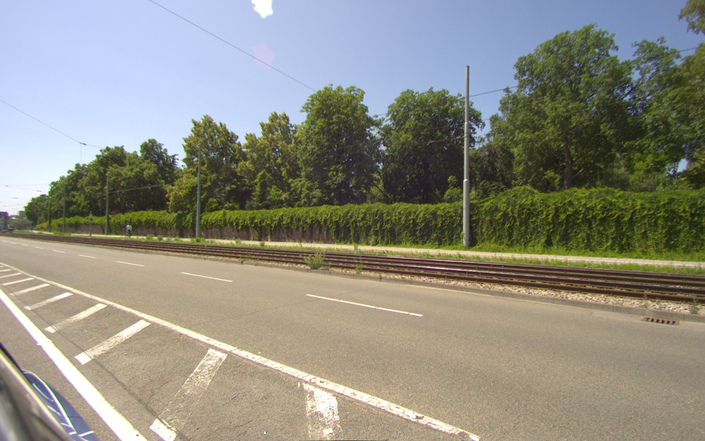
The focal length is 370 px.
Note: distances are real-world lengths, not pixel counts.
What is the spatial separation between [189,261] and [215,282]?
7.80m

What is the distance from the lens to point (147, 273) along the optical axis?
40.0 ft

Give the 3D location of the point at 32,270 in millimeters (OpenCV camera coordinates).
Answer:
(-11009, 1751, 12823)

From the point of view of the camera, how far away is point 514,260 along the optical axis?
597 inches

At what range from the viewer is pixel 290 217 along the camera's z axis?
3143 cm

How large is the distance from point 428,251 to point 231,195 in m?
30.2

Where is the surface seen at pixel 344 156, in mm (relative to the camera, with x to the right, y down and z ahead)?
(-255, -5420, 32566)

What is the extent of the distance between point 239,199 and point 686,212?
4062 centimetres

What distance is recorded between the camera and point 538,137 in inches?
919

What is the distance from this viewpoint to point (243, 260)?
57.9 ft

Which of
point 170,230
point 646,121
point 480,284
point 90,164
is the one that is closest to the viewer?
point 480,284

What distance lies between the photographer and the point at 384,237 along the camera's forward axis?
2529 cm

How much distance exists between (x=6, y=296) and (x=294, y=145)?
37.6 metres

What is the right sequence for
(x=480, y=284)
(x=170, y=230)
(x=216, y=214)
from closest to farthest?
1. (x=480, y=284)
2. (x=216, y=214)
3. (x=170, y=230)

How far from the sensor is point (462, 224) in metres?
21.7

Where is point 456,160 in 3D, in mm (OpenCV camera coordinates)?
(9628, -5034, 32197)

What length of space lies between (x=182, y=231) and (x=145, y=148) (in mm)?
35392

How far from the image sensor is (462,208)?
21.7 m

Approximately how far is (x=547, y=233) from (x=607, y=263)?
18.3 ft

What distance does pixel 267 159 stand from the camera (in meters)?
44.0

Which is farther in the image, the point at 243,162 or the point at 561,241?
the point at 243,162

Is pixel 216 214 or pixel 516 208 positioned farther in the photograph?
pixel 216 214
